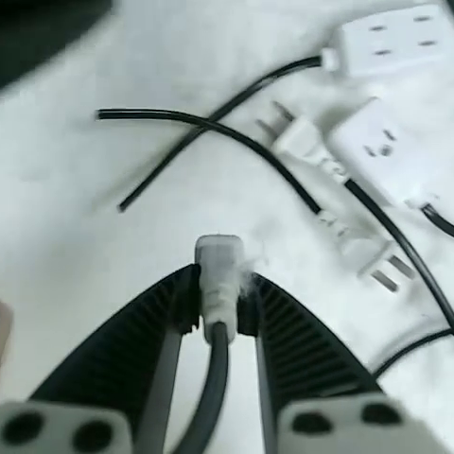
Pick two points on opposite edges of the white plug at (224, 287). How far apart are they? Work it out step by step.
Real size ≈ 1.4 cm
Edge pixels: (201, 290), (247, 285)
Apparent size = √((247 - 201)² + (290 - 285)²) = 46 px
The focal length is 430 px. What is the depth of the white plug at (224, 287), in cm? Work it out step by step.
Depth = focal length · real size / apparent size = 430 · 1.4 / 46 = 13.1 cm
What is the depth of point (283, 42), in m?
0.222
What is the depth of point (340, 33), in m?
0.203
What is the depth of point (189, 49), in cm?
22.2
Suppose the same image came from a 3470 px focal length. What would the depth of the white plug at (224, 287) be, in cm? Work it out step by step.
Depth = focal length · real size / apparent size = 3470 · 1.4 / 46 = 105.6 cm
